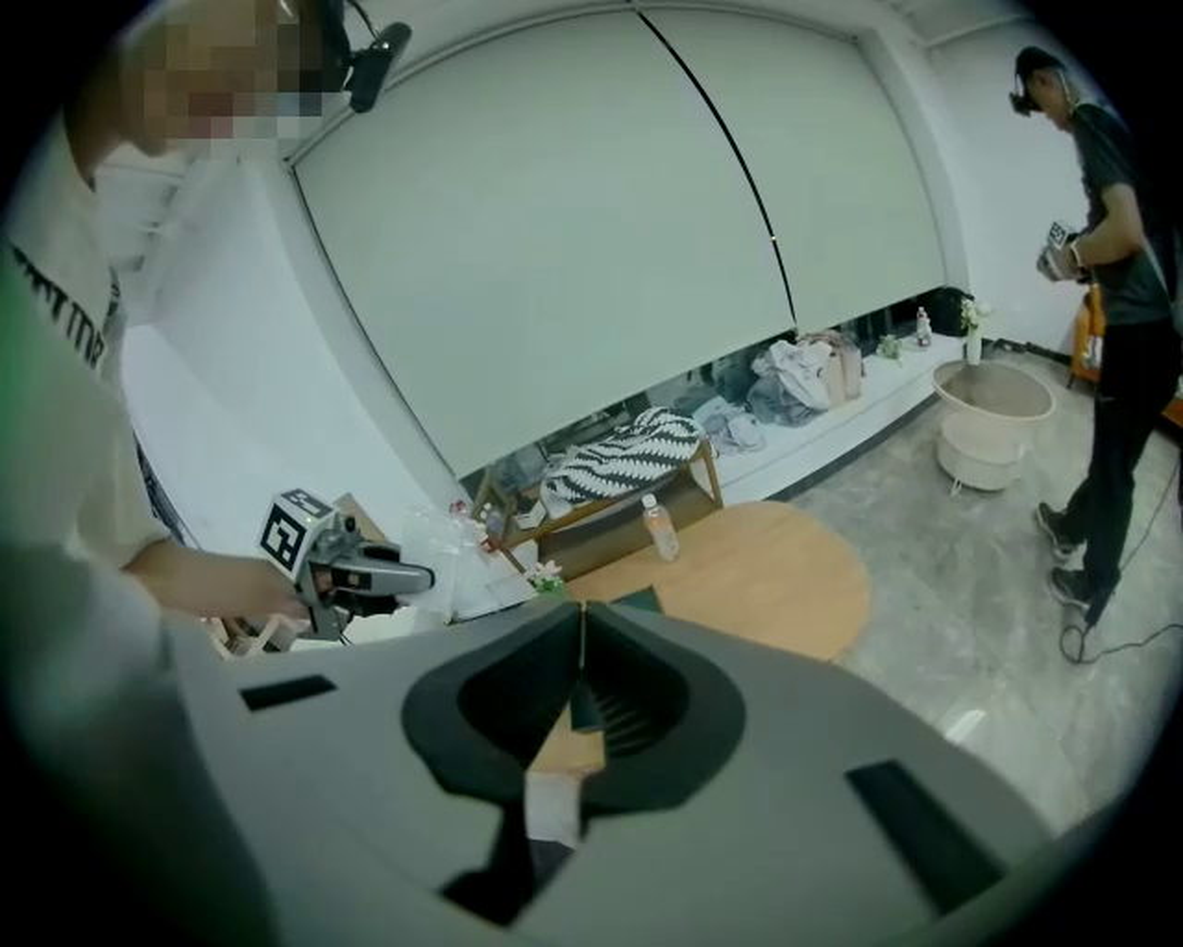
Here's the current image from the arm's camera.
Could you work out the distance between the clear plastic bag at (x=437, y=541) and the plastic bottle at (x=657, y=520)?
52.4 centimetres
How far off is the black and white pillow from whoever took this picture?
71.9 centimetres
